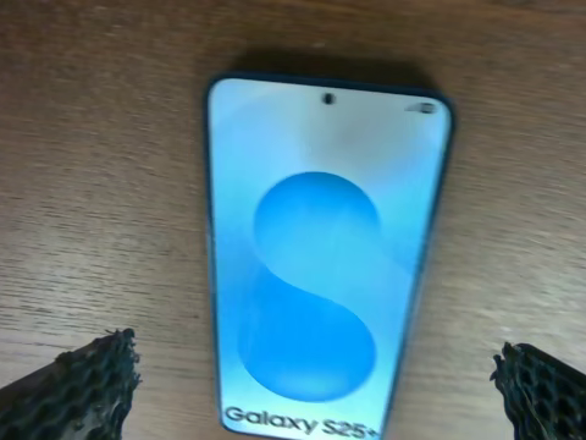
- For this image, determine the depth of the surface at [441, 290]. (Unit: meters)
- approximately 0.146 meters
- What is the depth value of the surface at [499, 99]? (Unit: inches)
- approximately 4.5 inches
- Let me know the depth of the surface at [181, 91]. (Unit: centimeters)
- approximately 12.9 centimeters
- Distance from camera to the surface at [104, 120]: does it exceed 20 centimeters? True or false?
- false
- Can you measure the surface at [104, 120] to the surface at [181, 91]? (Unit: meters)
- approximately 0.029 meters
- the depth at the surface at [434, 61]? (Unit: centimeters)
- approximately 11.4 centimeters
